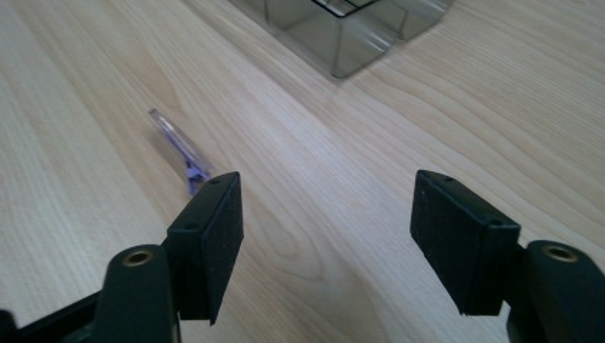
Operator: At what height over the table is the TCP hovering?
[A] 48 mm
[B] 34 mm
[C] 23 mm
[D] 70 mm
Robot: [B] 34 mm
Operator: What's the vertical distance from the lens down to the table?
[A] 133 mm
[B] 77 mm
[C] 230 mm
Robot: [A] 133 mm
